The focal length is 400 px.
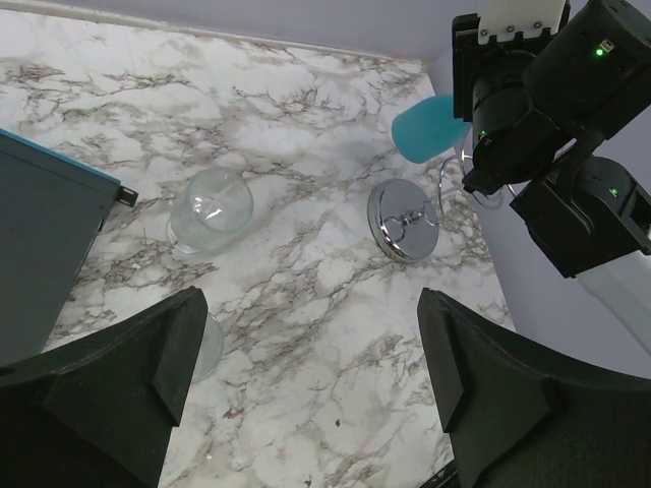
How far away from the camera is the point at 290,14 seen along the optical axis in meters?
0.599

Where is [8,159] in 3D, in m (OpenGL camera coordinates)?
(-0.292, 0.082, -0.359)

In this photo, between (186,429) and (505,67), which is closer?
(505,67)

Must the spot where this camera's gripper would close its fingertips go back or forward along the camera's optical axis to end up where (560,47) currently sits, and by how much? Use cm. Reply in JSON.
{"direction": "forward", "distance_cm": 10.0}

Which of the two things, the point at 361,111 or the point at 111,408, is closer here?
the point at 111,408

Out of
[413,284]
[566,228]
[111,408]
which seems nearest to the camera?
[111,408]

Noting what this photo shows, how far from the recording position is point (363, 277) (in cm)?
61.1

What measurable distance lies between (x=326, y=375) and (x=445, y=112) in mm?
381

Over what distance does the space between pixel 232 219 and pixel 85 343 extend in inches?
12.06

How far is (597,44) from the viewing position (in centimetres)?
23.6

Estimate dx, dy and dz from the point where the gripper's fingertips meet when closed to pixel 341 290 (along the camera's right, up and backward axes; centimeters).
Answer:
(2.5, -4.1, -43.3)

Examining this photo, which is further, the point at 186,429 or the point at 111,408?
the point at 186,429

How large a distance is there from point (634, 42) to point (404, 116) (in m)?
0.346

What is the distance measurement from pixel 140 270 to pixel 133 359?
381 millimetres

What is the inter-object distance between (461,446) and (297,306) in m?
0.439

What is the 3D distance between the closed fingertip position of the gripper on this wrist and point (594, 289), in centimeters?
25.0

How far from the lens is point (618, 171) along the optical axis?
0.955 ft

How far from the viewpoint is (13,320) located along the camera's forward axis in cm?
33.3

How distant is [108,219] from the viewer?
0.433 m

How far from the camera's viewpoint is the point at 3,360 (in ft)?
1.063

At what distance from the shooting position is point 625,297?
0.932ft

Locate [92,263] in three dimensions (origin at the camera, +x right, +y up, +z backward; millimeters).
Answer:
(-248, -16, -415)

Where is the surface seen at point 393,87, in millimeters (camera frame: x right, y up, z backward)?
(124, 310, -765)

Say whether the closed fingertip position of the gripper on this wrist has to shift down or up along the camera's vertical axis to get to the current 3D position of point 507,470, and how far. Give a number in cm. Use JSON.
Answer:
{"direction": "down", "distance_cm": 2.6}

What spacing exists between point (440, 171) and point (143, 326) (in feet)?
2.381

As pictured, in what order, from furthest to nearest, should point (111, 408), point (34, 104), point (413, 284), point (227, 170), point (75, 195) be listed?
point (413, 284) > point (227, 170) > point (34, 104) > point (75, 195) > point (111, 408)

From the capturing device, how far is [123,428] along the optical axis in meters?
0.089
